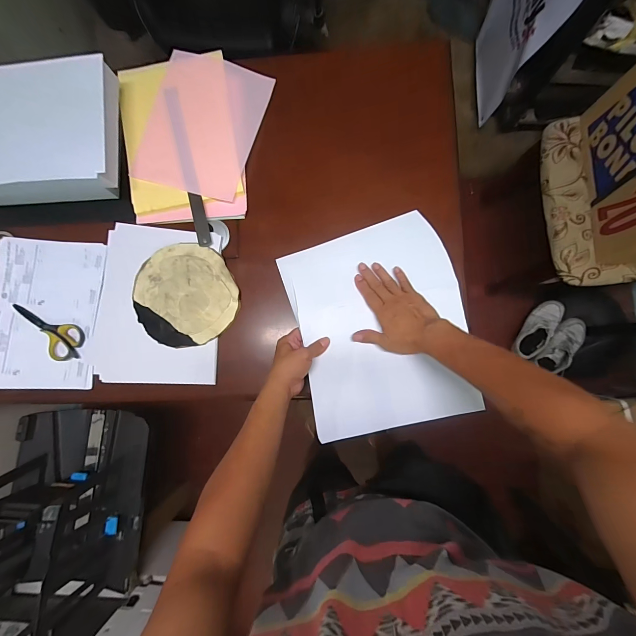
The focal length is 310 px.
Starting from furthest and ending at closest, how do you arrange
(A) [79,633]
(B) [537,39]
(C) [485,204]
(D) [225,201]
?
1. (C) [485,204]
2. (B) [537,39]
3. (A) [79,633]
4. (D) [225,201]

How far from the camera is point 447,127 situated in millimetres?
545

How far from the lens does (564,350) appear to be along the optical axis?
110.6cm

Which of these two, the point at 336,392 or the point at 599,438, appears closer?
the point at 599,438

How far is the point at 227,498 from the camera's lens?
1.126 feet

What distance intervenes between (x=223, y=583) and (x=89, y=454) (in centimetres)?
90.4

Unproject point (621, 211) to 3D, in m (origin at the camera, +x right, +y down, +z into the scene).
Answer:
(0.744, -0.261, 0.750)

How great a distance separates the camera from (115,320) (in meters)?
0.576

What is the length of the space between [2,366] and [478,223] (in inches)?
61.43

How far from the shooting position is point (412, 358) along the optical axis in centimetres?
49.6

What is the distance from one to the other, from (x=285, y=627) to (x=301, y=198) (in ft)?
1.944

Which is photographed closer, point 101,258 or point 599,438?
point 599,438

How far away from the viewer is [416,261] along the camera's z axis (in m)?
0.553

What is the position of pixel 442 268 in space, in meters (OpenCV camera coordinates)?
(0.217, -0.086, 0.532)

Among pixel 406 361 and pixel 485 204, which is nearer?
pixel 406 361

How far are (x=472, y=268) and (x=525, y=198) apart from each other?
1.055 ft

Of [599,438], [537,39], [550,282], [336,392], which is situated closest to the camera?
[599,438]

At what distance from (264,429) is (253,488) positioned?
0.071 meters

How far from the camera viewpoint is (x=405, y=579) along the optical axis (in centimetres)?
24.6

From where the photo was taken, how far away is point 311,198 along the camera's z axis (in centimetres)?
59.6

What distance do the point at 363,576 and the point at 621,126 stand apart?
3.574 ft

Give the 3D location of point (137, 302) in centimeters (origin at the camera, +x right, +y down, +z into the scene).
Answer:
(-33.4, -3.0, 56.6)

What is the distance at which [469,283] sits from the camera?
1375mm
